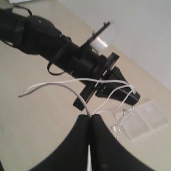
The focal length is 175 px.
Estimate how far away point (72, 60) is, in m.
0.34
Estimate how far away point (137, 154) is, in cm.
58.9
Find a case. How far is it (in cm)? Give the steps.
Location: (149, 117)
Endpoints: (135, 108), (149, 131)
Apparent span = √((149 - 135)² + (131 - 108)²) = 27 px
Actual span ≈ 10.2 cm
Distance from the camera = focal length · actual span / apparent span = 175 · 10.2 / 27 = 66.1 cm
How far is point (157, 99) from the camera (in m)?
0.76
